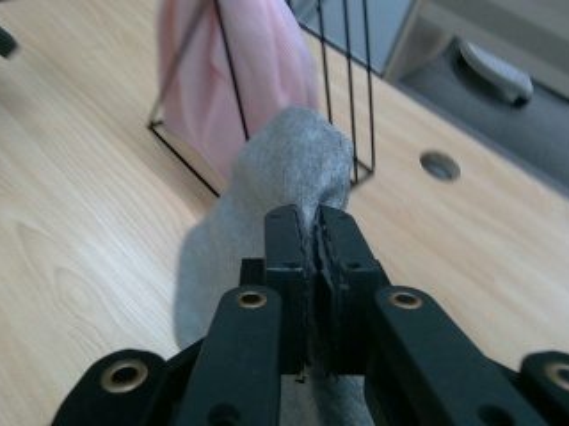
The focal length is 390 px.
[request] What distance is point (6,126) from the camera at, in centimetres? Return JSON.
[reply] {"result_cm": 37.2}
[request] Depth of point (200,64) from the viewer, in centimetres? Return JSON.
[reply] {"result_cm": 28.3}
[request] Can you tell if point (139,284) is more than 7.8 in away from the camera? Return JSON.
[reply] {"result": true}
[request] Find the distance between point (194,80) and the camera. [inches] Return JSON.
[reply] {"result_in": 11.6}
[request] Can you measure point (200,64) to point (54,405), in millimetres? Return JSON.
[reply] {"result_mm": 252}
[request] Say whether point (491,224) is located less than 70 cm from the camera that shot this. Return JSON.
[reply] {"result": true}
